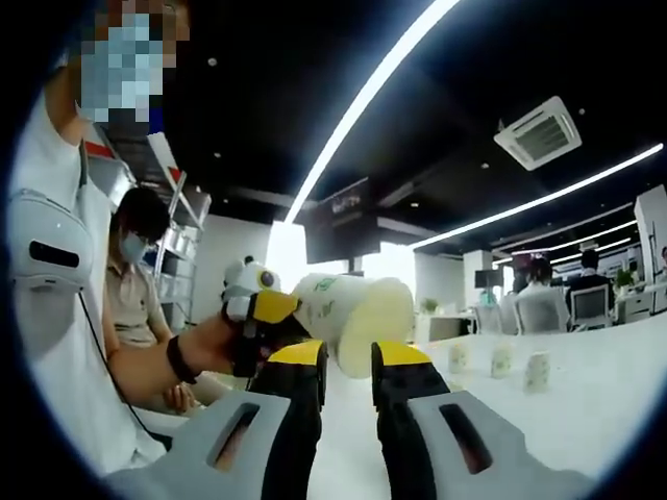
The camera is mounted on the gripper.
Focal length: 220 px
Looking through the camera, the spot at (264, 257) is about 478.2 centimetres away.
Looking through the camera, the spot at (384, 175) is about 359.5 centimetres away.
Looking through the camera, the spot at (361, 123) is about 252.8 centimetres away.
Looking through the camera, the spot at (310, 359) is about 8.3 centimetres away.
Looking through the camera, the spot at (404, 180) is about 366.0 centimetres away.
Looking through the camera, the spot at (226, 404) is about 4.9 centimetres away.
